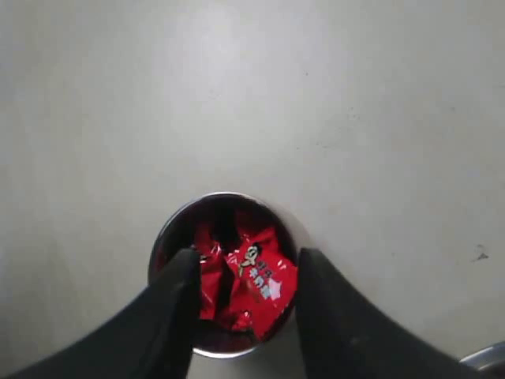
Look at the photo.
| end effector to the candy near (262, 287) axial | 3.8 centimeters. |
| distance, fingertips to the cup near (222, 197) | 5.8 centimeters. |
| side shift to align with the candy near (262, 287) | 0.6 centimeters right. |
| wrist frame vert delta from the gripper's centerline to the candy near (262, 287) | 3.2 centimeters down. |
